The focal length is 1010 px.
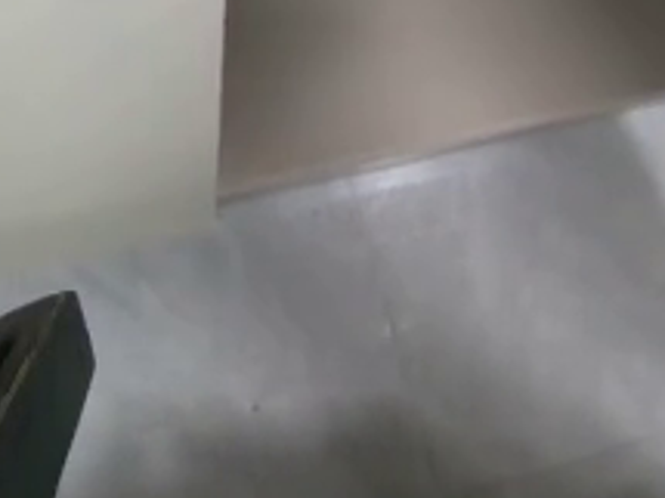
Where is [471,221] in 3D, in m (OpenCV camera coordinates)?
(0.111, -0.021, 0.804)

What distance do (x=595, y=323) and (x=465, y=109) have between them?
9.67 inches

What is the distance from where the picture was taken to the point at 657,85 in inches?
26.50

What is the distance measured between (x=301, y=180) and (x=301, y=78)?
0.210ft

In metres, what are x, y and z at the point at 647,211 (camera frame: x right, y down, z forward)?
(0.263, -0.031, 0.833)

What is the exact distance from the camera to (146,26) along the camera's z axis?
1.310 ft

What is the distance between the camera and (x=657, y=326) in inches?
31.81

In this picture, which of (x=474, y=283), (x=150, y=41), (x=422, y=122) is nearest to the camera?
(x=150, y=41)

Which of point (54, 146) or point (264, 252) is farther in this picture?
point (264, 252)

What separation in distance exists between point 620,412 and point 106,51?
532 millimetres

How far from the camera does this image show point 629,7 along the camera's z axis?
680 millimetres

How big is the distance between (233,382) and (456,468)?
0.18 meters

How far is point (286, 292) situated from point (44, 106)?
13.54 inches

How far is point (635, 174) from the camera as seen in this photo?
2.754 feet

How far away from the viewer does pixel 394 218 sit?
79.2 centimetres

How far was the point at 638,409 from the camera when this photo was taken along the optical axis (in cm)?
78.7

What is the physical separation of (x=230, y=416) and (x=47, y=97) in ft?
1.16

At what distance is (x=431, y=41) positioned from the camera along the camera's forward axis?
2.155 ft

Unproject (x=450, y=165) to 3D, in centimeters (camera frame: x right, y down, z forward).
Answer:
(9.4, -6.6, 81.5)

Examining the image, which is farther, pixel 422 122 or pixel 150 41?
pixel 422 122

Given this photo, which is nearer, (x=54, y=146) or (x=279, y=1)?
(x=54, y=146)

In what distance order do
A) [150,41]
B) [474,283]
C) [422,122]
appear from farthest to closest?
[474,283] → [422,122] → [150,41]

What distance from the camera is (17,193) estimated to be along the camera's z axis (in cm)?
52.0
